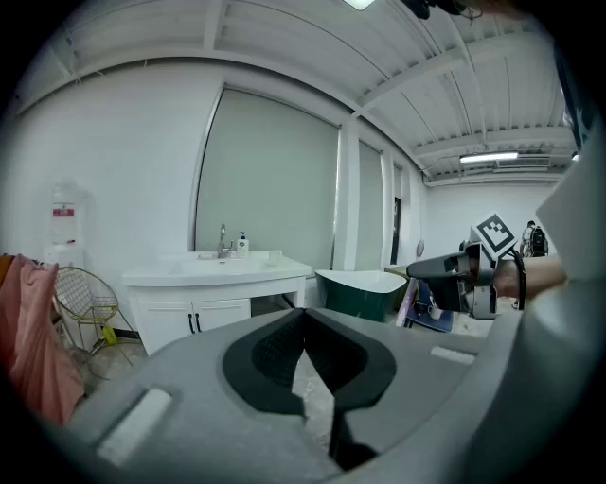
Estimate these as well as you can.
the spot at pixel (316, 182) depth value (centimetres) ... 163
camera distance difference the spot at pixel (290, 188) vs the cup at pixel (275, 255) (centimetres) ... 53
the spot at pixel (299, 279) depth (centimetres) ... 85
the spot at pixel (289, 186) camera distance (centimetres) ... 145
